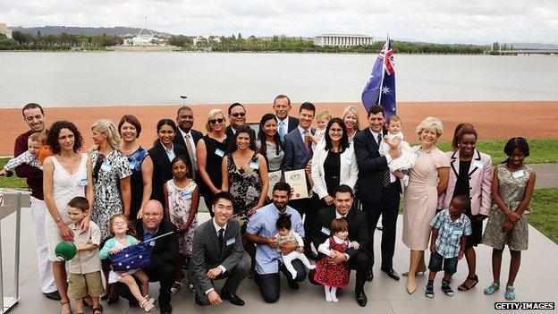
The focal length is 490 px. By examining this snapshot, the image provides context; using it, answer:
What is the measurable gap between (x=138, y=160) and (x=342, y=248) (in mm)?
2419

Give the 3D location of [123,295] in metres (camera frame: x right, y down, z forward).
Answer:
(-1.60, 1.43, 5.05)

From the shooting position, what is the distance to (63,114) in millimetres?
27641

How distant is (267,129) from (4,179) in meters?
7.91

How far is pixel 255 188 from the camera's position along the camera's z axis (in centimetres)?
579

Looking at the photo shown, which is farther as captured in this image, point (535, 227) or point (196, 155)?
point (535, 227)

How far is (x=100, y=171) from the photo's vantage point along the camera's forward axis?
5.10 meters

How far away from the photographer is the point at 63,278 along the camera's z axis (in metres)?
5.06

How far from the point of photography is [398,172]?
18.2ft

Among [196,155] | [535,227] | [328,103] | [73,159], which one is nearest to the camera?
[73,159]

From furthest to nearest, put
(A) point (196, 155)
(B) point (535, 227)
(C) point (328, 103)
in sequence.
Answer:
(C) point (328, 103) > (B) point (535, 227) > (A) point (196, 155)

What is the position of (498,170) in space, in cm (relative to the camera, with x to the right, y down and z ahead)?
(235, 14, 522)

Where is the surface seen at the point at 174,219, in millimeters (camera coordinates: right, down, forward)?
(-1191, 716, 5582)

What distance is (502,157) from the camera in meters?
12.6

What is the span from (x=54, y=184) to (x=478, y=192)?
4453mm

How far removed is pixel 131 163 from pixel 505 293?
14.3 ft

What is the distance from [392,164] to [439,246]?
1037 mm

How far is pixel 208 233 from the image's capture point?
5215 mm

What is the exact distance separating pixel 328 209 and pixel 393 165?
0.88 metres

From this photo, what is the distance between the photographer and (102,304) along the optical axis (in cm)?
526

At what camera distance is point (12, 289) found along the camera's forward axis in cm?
556

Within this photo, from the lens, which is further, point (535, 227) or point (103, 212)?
point (535, 227)

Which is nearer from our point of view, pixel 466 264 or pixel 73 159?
pixel 73 159
